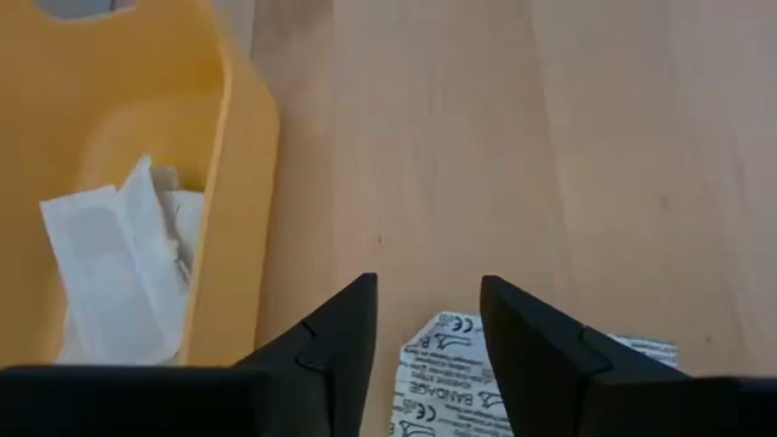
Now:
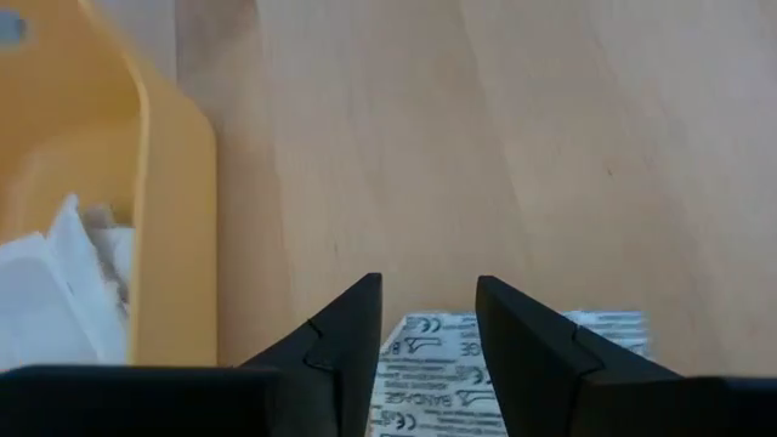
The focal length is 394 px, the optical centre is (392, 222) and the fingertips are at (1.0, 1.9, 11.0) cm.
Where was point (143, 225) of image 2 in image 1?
[213, 194]
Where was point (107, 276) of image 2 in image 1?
[169, 234]
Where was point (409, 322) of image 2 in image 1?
[442, 320]
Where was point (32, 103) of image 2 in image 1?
[123, 67]
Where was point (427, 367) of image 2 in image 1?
[454, 364]
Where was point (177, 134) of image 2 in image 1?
[250, 112]
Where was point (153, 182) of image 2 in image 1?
[226, 155]
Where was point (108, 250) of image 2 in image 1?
[172, 211]
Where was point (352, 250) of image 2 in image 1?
[395, 244]
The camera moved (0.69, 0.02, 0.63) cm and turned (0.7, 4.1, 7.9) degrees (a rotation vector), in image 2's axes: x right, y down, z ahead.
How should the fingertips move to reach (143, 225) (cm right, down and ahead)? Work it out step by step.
In image 1: (213, 194)
Lens distortion: small
Corrected for the turn = (213, 194) rotated by (-0.7, -4.1, -7.9) degrees = (176, 226)
Parallax in x = 176 - 143 = 33 px
Pixels from centre = 176 - 392 = -216 px
Depth = (focal length · move right - pixels from centre · move ahead) / parallax = (394 · 0.69 - (-216) · 0.63) / 33 = (271.86 - (-136.08)) / 33 = 407.94 / 33 = 12.4 cm
Right of the camera = (x - centre x) · depth / focal length = (143 - 392) · 12.4 / 394 = -7.8 cm
Down from the camera = (y - centre y) · depth / focal length = (225 - 222) · 12.4 / 394 = 0.1 cm
Offset = (right, down, depth) - fingertips = (-7.8, 0.1, 12.4) - (1.0, 1.9, 11.0) = (-8.8, -1.8, 1.4) cm
Between the fingers? no
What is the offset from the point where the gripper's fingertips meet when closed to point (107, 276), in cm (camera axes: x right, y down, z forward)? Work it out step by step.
In image 1: (169, 234)
Lens distortion: small
Corrected for the turn = (169, 234) rotated by (-0.7, -4.1, -7.9) degrees = (134, 273)
Parallax in x = 134 - 107 = 27 px
Pixels from centre = 134 - 392 = -258 px
Depth = (focal length · move right - pixels from centre · move ahead) / parallax = (394 · 0.69 - (-258) · 0.63) / 27 = (271.86 - (-162.54)) / 27 = 434.4 / 27 = 16.1 cm
Right of the camera ≈ -11.8 cm
Down from the camera ≈ 2.2 cm
Offset = (right, down, depth) - fingertips = (-11.8, 2.2, 16.1) - (1.0, 1.9, 11.0) = (-12.8, 0.3, 5.1) cm
Between the fingers? no
